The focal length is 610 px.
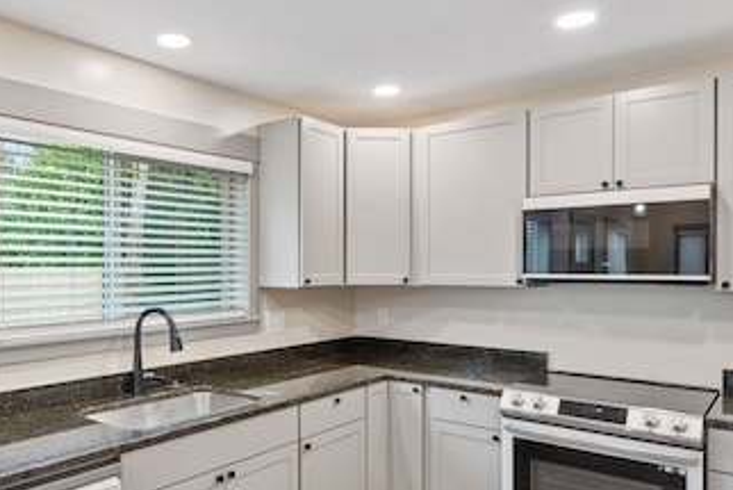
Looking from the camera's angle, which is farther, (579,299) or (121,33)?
(579,299)

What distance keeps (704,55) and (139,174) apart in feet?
8.92

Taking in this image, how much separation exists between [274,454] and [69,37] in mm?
1979

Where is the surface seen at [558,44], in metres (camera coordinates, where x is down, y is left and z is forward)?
(-0.88, -0.82, 2.86)

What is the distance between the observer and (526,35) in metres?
2.73

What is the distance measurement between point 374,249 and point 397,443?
110 centimetres

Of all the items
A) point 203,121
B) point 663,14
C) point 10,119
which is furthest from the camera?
point 203,121

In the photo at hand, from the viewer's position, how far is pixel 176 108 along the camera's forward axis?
2959mm

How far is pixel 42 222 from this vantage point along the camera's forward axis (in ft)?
7.70

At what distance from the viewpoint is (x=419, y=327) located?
3.97 metres

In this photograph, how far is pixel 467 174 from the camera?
11.5ft

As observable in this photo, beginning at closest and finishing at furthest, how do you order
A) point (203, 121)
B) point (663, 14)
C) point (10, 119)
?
point (10, 119) < point (663, 14) < point (203, 121)

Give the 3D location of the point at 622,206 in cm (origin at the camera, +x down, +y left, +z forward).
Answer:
(-17, -115, 299)

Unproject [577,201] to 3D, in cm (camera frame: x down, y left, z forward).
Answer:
(-20, -99, 310)

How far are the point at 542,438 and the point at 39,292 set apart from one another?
89.4 inches

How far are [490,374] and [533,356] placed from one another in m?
0.26

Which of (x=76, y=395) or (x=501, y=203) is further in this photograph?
(x=501, y=203)

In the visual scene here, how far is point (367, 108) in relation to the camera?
3.90m

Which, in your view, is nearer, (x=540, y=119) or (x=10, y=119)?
(x=10, y=119)

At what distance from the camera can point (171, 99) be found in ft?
9.64

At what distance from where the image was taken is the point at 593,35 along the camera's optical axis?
2.77 m

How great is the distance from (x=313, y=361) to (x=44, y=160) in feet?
6.56

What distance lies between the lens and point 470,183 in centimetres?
348
